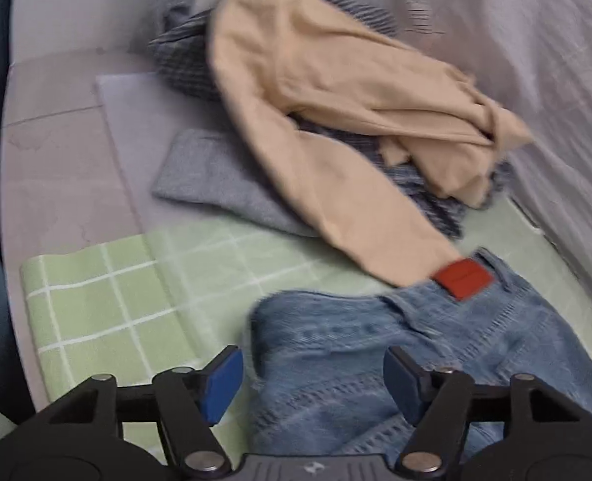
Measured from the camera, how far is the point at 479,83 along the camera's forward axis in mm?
503

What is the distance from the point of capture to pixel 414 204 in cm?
34.5

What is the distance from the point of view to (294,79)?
356 millimetres

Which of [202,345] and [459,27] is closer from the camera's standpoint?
[202,345]

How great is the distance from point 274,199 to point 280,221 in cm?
2.1

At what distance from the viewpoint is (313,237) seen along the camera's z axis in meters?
0.303

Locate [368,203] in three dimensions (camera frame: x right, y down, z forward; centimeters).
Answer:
(6.3, -3.3, 31.6)

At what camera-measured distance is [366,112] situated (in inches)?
13.30

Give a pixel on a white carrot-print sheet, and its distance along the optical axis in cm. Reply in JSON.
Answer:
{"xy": [560, 55], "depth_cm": 39.9}

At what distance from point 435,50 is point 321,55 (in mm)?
250

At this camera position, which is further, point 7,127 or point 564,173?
point 564,173

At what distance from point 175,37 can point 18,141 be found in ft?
0.648

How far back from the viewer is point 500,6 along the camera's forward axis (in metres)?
0.401

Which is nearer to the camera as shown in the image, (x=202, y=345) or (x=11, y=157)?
(x=202, y=345)

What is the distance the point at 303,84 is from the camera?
0.352 meters

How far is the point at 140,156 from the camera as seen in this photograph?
0.982 ft

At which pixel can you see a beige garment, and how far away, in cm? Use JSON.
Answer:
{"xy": [338, 105], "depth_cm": 33.7}

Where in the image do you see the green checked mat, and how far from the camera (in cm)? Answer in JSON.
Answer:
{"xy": [116, 303], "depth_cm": 21.5}

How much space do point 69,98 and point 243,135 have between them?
0.675 ft

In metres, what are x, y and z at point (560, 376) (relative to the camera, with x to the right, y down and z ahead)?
(0.267, 0.133, 0.285)
